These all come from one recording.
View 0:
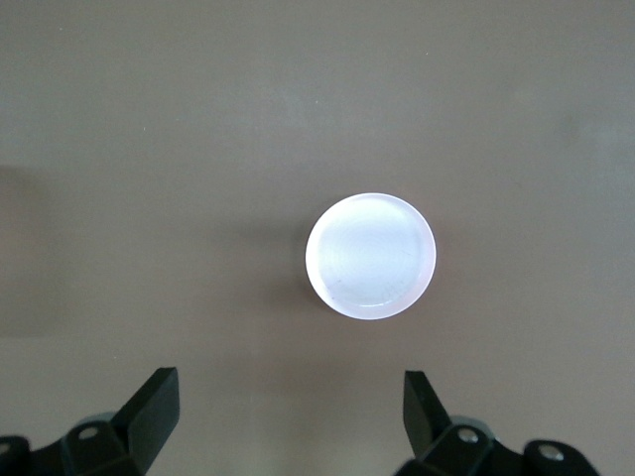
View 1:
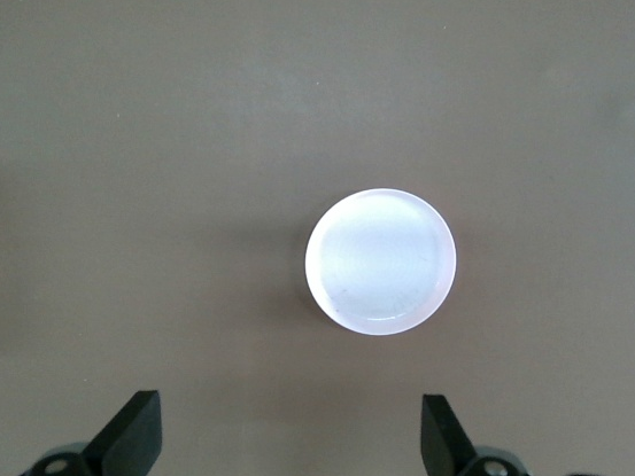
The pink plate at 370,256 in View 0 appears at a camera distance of 562 mm.
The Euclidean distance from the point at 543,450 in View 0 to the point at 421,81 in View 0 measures 510 mm.
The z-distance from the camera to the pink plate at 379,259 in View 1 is 559 mm.
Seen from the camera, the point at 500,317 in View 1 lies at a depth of 577 mm.
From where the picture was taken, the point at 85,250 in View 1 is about 565 mm away.
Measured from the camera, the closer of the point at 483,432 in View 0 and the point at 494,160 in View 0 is the point at 483,432 in View 0.
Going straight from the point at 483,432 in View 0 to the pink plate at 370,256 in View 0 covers 457 mm.
